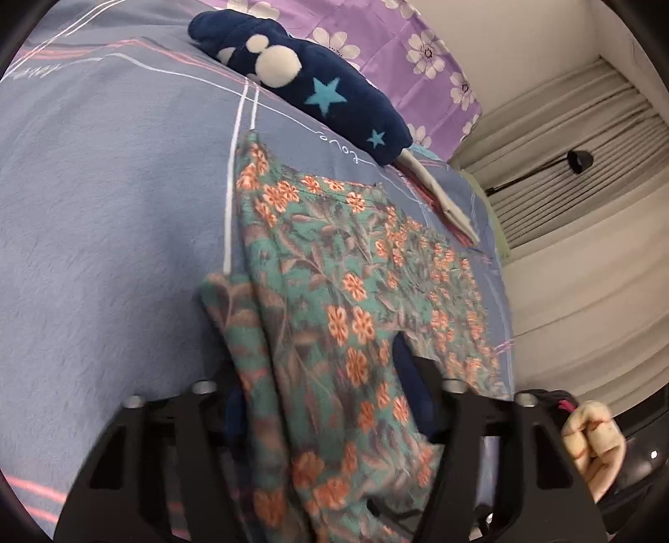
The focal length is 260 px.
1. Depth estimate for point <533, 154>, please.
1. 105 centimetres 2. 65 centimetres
1.
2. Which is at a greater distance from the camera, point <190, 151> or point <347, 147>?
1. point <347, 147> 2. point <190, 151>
1.
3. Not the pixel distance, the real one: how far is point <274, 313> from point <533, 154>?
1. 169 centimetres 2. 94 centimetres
1.
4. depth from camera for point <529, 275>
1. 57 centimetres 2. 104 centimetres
2.
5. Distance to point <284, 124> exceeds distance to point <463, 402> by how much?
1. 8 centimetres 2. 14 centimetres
2.
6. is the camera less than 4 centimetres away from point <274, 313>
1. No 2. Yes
1.
